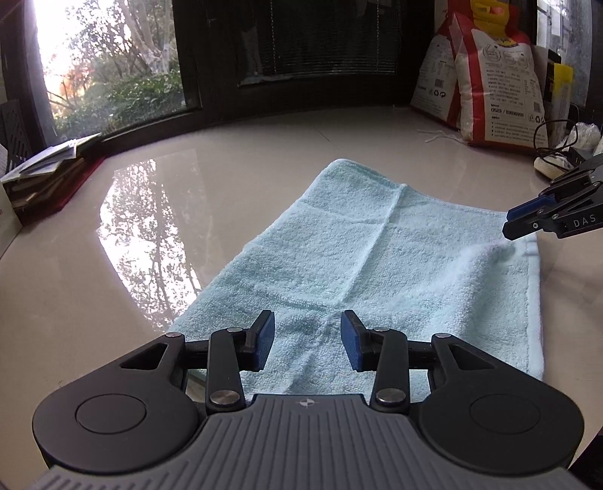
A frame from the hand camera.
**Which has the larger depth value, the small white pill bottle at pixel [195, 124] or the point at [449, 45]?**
not in view

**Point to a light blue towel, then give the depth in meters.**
[377, 264], 0.239 metres

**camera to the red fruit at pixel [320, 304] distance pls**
no red fruit in view

